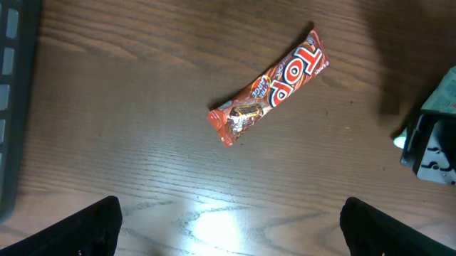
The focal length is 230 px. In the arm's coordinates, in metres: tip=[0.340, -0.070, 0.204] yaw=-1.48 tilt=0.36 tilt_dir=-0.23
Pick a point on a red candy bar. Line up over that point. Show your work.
Red candy bar: at (238, 114)
Where the gripper would land: (209, 135)
Error right in the image ≈ 0.033 m
Error up in the image ≈ 0.030 m
Image right, in the arm's axes = (cos(yaw), sin(yaw)) = (cos(-1.48), sin(-1.48)) = (0.091, -0.996)
Image up, in the arm's axes = (-sin(yaw), cos(yaw)) = (0.996, 0.091)
Move = error right × image right + error up × image up = 0.033 × (0.091, -0.996) + 0.030 × (0.996, 0.091) = (0.033, -0.030) m
New position = tip + move = (0.340, -0.070) + (0.033, -0.030) = (0.373, -0.100) m
Distance to move = √(0.033² + (-0.030)²) = 0.045 m
Lined up before moving (within 0.02 m)? 0.045 ≥ 0.02, so no
